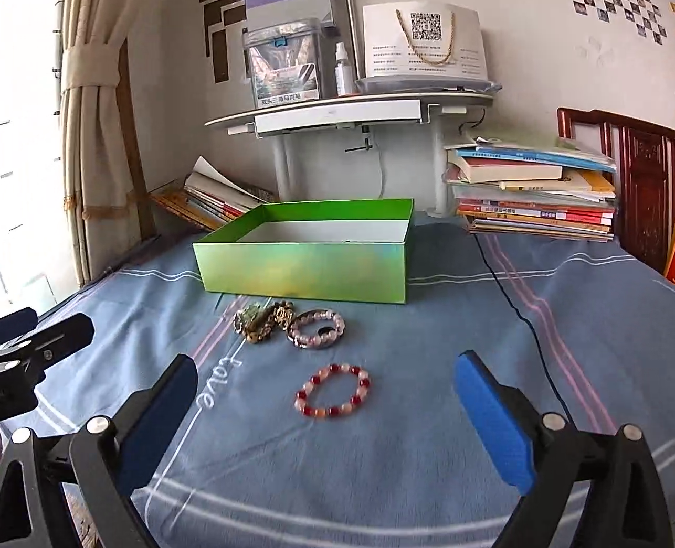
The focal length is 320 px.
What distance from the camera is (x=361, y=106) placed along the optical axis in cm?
40.6

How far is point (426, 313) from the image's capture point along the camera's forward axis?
334mm

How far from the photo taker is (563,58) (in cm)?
50.9

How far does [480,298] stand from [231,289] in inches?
12.37

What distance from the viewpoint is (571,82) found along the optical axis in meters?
0.529

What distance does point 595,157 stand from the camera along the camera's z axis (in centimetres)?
38.0

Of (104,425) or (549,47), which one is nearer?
(104,425)

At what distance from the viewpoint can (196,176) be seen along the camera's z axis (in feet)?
1.993

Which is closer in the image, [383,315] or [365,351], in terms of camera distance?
[365,351]

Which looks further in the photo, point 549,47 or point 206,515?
point 549,47

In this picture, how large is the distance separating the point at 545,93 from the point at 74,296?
42.94 inches

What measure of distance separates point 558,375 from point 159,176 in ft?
2.755

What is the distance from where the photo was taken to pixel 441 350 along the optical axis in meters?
0.277

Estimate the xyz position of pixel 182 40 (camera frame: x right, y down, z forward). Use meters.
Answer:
(-0.409, -0.622, 0.621)

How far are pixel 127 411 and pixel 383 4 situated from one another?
27.00 inches

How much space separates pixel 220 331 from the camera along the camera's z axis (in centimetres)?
34.0

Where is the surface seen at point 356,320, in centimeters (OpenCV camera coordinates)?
(2.0, 4.9, 33.8)
